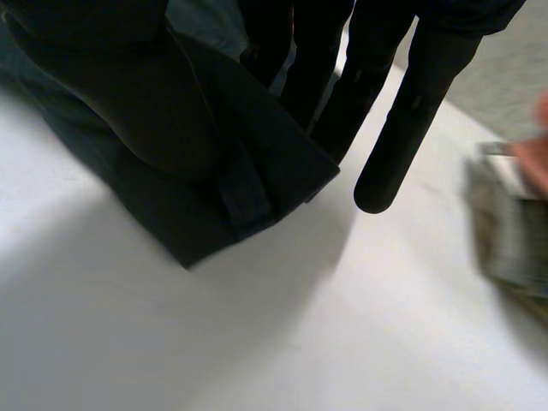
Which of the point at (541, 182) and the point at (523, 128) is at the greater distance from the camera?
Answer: the point at (523, 128)
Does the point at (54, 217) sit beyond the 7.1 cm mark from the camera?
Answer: yes
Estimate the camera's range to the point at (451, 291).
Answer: about 18.2 cm
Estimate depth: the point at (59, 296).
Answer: about 9.4 cm
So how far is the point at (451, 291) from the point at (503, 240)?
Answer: about 5.1 cm
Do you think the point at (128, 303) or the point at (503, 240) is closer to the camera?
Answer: the point at (128, 303)
